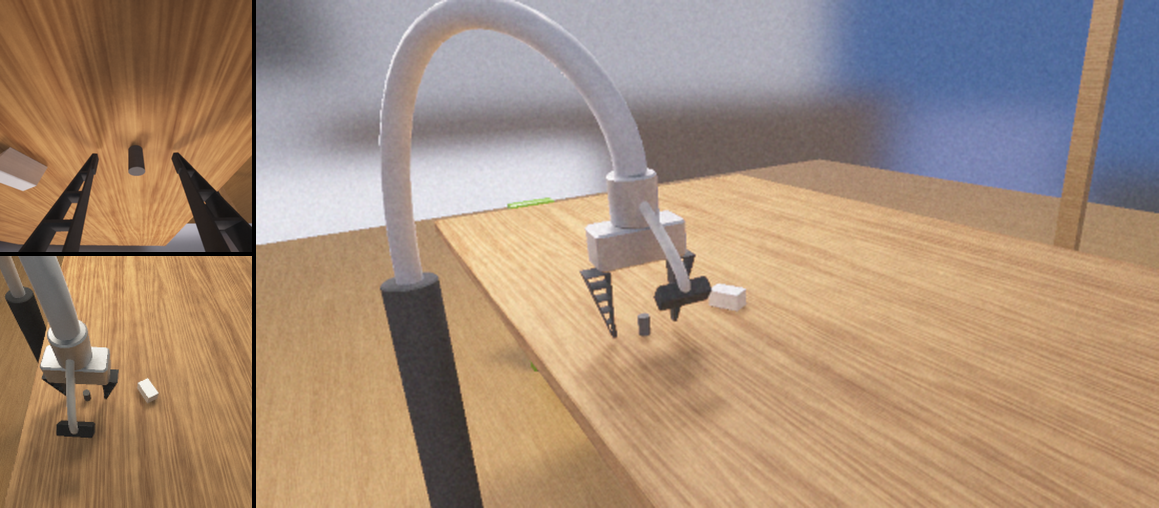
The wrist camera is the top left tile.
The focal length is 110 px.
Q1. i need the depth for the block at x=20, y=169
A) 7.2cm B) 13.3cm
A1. B)

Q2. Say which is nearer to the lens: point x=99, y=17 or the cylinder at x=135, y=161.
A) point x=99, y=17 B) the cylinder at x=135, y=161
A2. A)

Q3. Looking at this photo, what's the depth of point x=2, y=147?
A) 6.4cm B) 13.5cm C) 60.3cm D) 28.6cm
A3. B)

